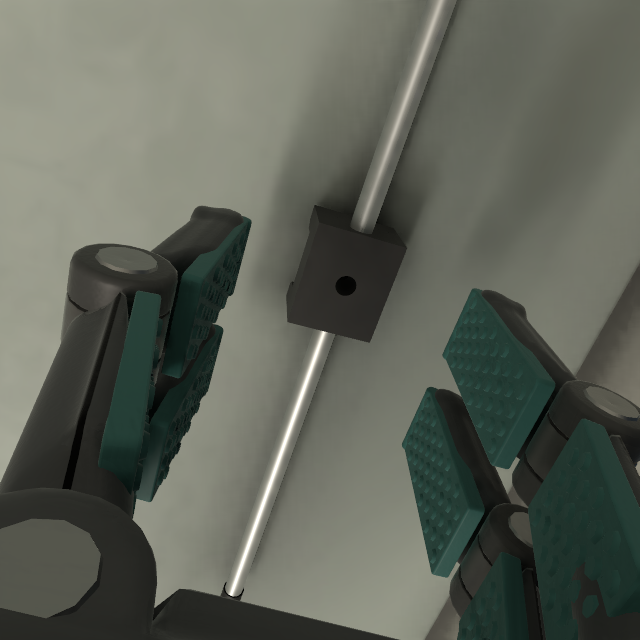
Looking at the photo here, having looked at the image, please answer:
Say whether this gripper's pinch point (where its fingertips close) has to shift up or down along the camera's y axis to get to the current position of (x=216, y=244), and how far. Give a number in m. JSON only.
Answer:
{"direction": "up", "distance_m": 0.027}

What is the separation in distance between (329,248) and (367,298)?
0.87 inches

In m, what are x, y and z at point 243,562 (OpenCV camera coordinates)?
(-0.033, 0.106, 0.237)

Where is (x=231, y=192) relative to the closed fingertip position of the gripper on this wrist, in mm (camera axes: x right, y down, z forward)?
(-33, -56, 59)

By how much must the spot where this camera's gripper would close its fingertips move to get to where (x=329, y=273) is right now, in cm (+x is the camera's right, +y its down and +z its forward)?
(0.0, -2.7, 4.9)

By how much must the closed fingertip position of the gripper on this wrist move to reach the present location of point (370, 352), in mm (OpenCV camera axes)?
(17, 1, 90)

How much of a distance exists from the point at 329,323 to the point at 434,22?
95 mm

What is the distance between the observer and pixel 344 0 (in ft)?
0.541

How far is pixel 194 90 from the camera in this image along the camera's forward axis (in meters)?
0.173

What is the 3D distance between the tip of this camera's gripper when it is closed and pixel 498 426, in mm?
41

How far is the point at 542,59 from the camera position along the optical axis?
0.577 feet

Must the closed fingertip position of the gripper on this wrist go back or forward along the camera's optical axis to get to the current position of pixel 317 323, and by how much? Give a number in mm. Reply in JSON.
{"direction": "forward", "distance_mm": 57}

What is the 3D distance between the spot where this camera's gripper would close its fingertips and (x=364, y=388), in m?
0.100

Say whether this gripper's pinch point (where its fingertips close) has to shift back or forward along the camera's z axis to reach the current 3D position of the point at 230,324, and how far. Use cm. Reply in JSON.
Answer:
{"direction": "forward", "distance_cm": 8.0}

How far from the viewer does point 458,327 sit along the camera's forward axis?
138 millimetres

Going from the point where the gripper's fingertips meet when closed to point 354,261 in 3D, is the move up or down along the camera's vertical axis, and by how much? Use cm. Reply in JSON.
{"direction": "up", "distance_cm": 3.1}

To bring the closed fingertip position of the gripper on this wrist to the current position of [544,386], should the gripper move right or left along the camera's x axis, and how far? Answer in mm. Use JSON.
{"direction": "right", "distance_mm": 36}

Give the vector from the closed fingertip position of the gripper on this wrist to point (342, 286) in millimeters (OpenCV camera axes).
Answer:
(5, -24, 61)

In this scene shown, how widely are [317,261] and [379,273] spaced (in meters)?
0.021

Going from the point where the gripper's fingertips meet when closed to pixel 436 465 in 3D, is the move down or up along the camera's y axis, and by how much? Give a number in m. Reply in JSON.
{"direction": "down", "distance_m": 0.022}
